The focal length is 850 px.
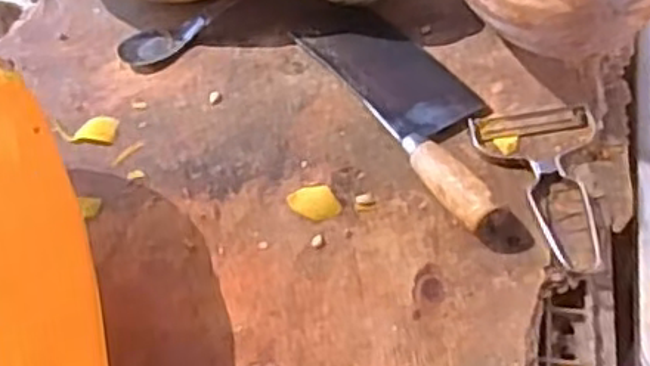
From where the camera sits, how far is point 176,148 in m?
0.682

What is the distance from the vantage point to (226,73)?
725mm

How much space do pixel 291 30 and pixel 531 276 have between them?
303 mm

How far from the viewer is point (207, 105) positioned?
0.705 m

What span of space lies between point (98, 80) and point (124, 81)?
23 millimetres

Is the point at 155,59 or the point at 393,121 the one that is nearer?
the point at 393,121

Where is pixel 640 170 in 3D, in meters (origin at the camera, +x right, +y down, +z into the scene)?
(0.241, -0.010, 0.660)

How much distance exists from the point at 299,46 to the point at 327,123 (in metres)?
0.089

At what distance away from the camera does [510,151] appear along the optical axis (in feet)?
2.145

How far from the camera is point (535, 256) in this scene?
0.601 metres

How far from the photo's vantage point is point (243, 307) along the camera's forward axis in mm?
602

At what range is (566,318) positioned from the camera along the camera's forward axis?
23.52 inches

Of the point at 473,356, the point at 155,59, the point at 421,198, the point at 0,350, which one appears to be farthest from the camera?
the point at 155,59

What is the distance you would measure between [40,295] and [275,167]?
0.741 ft

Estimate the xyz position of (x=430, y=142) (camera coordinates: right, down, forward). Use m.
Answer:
(0.078, -0.030, 0.637)

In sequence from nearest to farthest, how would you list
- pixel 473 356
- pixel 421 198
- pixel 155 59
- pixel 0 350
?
pixel 0 350, pixel 473 356, pixel 421 198, pixel 155 59

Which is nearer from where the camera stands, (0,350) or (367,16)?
(0,350)

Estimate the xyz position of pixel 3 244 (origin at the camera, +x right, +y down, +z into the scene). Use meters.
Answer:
(-0.186, 0.035, 0.491)

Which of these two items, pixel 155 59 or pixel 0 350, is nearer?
pixel 0 350

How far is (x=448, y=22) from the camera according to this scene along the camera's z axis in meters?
0.737

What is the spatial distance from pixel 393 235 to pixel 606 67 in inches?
9.26

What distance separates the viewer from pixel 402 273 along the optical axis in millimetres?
606

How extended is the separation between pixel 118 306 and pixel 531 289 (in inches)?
11.39
